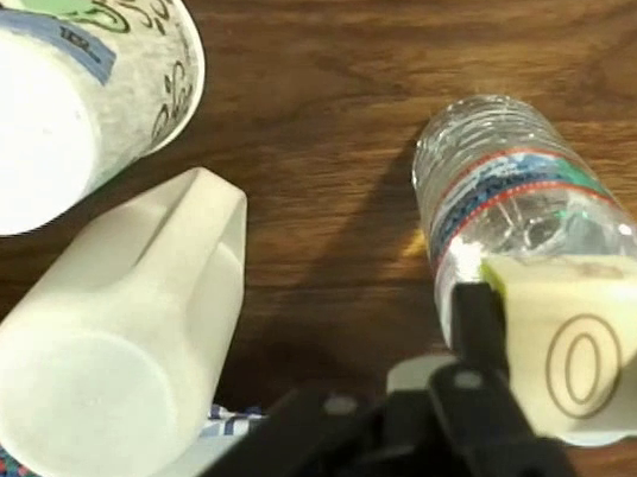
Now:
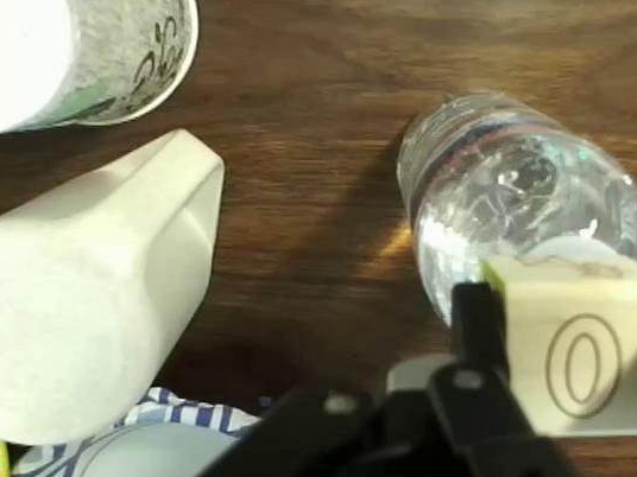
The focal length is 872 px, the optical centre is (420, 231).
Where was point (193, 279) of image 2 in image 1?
[229, 307]
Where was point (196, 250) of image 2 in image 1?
[229, 279]
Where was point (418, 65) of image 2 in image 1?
[424, 73]
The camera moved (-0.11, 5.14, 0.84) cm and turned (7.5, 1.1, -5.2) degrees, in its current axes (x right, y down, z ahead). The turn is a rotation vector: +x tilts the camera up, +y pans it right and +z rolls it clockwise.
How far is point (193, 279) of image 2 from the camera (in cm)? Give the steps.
Match in image 1: (229, 307)
Lens distortion: small
With the camera's turn undone = (229, 307) rotated by (-7.5, -1.1, 5.2) degrees = (196, 405)
Parallax in y = 405 - 279 = 126 px
Pixels from centre = 405 - 231 = 174 px
Depth = (focal length * move down - pixels from centre * move ahead) / parallax = (872 * 5.14 - 174 * 0.84) / 126 = (4482.08 - 146.16) / 126 = 4335.92 / 126 = 34.4 cm
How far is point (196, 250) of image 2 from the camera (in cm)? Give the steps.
Match in image 1: (229, 279)
Lens distortion: small
With the camera's turn undone = (229, 279) rotated by (-7.5, -1.1, 5.2) degrees = (200, 377)
Parallax in y = 377 - 250 = 127 px
Pixels from centre = 377 - 231 = 146 px
Depth = (focal length * move down - pixels from centre * move ahead) / parallax = (872 * 5.14 - 146 * 0.84) / 127 = (4482.08 - 122.64) / 127 = 4359.44 / 127 = 34.3 cm
